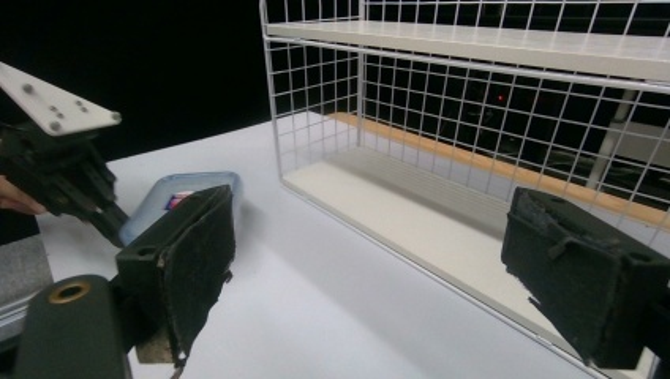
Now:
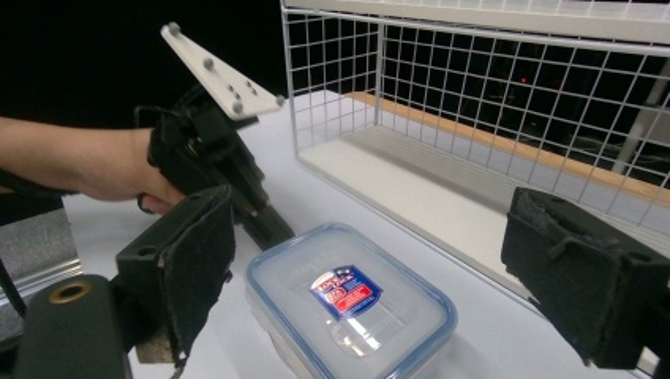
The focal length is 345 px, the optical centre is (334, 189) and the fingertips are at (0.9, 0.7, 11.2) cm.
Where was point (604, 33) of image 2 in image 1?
[566, 66]
